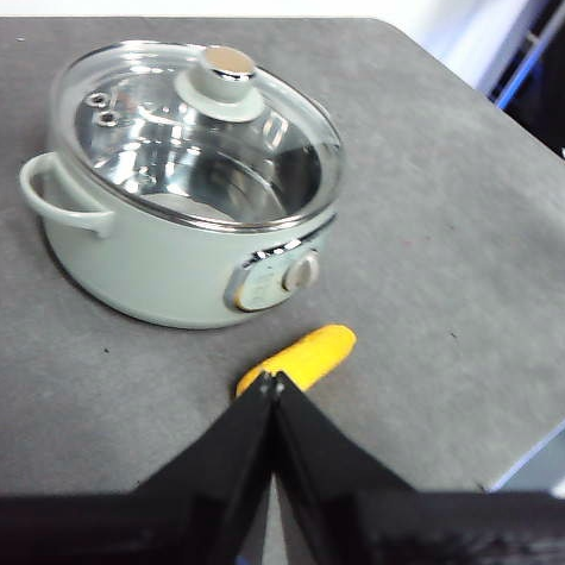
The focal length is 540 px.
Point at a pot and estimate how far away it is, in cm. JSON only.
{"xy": [187, 177], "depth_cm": 55.6}
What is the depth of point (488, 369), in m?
0.546
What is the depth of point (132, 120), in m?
0.471
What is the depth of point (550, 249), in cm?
72.9
